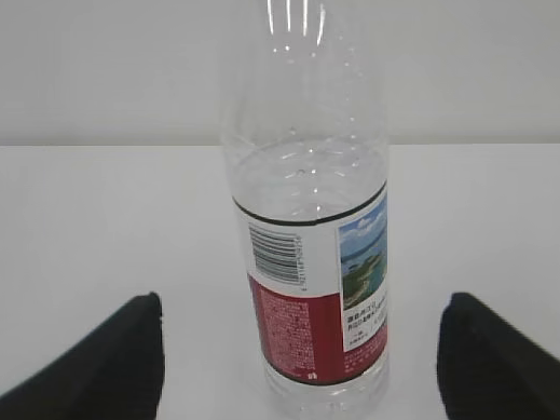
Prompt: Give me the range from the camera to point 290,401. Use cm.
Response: around 25 cm

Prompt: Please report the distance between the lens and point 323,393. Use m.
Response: around 0.24 m

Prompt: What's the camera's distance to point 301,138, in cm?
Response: around 18 cm

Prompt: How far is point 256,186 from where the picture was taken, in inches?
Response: around 7 in

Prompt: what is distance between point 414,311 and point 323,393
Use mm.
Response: around 94 mm

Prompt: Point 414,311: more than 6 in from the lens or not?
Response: yes

